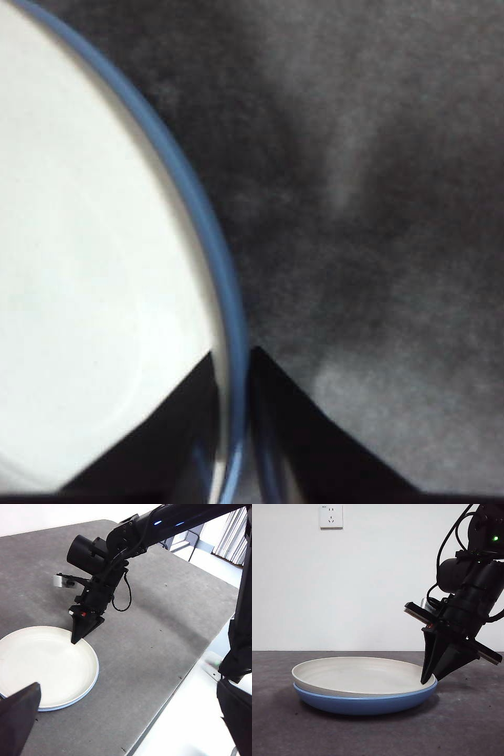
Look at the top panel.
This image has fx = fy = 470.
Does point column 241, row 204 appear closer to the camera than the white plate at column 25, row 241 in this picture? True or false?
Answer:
True
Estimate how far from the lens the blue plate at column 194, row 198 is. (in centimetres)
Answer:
Depth: 11.6 cm.
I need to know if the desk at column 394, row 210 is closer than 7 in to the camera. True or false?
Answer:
True
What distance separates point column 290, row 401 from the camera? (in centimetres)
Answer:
Looks like 9.2 cm.
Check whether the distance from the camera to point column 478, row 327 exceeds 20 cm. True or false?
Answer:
False
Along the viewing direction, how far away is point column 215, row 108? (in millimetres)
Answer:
Maybe 122 mm.
